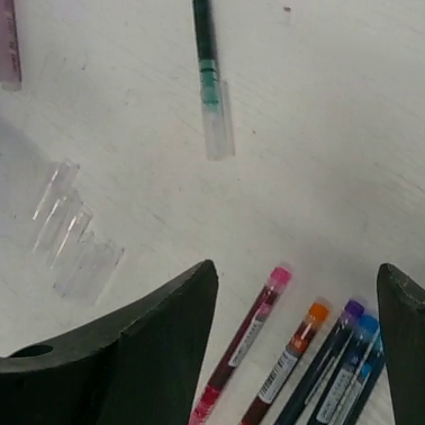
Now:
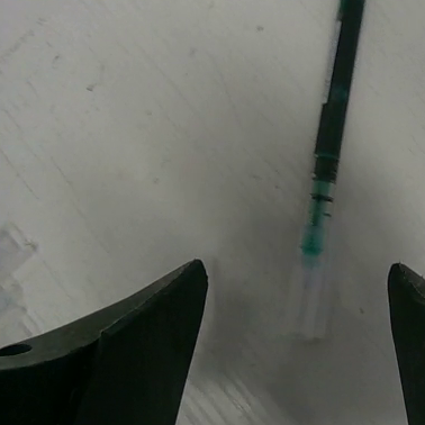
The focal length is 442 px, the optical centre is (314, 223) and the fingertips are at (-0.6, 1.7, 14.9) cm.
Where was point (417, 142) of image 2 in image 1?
[258, 16]
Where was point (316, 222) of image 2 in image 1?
[209, 84]
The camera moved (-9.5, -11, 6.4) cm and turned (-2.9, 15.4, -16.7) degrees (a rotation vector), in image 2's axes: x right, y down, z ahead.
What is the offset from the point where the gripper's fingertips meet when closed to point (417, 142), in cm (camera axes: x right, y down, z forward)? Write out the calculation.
Same point in image 1: (258, 16)
Lens distortion: small
With the camera's turn undone = (258, 16) rotated by (2.9, -15.4, 16.7) degrees = (201, -50)
Parallax in x = 201 - 417 = -216 px
Pixels from centre = 201 - 314 = -113 px
Depth = (focal length · move right - pixels from centre · move ahead) / parallax = (442 · (-9.5) - (-113) · 6.4) / (-216) = (-4199 - (-723.2)) / (-216) = -3475.8 / (-216) = 16.1 cm
Right of the camera = (x - centre x) · depth / focal length = (417 - 314) · 16.1 / 442 = 3.8 cm
Down from the camera = (y - centre y) · depth / focal length = (142 - 223) · 16.1 / 442 = -3.0 cm
From the fingertips = (right, down, depth) - fingertips = (3.8, -3.0, 16.1) - (-0.6, 1.7, 14.9) = (4.4, -4.7, 1.2) cm
Between the fingers? no
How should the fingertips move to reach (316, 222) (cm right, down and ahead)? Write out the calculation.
Same point in image 1: (209, 84)
Lens distortion: small
With the camera's turn undone = (209, 84) rotated by (2.9, -15.4, 16.7) degrees = (125, -1)
Parallax in y = -1 - 222 = -223 px
Pixels from centre = -1 - 223 = -224 px
Depth = (focal length · move down - pixels from centre · move ahead) / parallax = (442 · (-11) - (-224) · 6.4) / (-223) = (-4862 - (-1433.6)) / (-223) = -3428.4 / (-223) = 15.4 cm
Right of the camera = (x - centre x) · depth / focal length = (316 - 314) · 15.4 / 442 = 0.1 cm
Down from the camera = (y - centre y) · depth / focal length = (222 - 223) · 15.4 / 442 = 0.0 cm
From the fingertips = (right, down, depth) - fingertips = (0.1, 0.0, 15.4) - (-0.6, 1.7, 14.9) = (0.7, -1.7, 0.5) cm
Between the fingers? no
